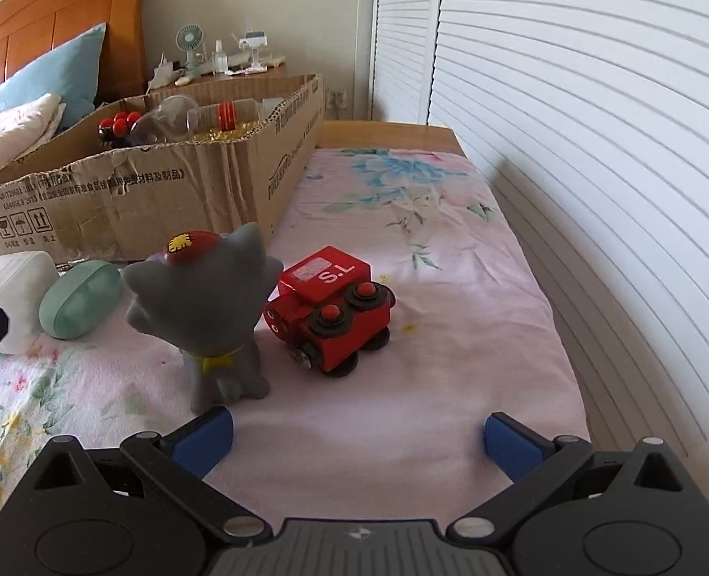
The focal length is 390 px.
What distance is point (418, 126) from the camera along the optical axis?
44.8cm

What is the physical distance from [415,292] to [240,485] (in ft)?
0.425

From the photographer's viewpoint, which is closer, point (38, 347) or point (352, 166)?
point (38, 347)

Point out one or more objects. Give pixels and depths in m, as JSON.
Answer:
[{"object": "grey cat figurine", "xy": [211, 321], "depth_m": 0.126}, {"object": "flowered bedspread", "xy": [425, 383], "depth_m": 0.160}, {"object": "red toy train", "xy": [332, 305], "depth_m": 0.157}]

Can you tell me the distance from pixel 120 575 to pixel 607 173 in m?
0.403

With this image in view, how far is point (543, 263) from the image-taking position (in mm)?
423

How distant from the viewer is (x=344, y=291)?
0.171 meters

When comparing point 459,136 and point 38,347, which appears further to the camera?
point 459,136

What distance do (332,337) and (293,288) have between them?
32 mm

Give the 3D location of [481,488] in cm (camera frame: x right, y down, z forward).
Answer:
(4.6, 7.2, 12.2)

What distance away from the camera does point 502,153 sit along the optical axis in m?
0.488

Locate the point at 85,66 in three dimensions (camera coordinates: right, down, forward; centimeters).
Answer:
(-87.1, -74.9, 89.1)

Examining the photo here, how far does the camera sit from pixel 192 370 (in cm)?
14.1

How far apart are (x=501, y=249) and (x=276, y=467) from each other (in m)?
0.185

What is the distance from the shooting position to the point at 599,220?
0.317 meters

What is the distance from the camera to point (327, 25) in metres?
1.261

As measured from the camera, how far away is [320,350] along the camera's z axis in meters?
0.153
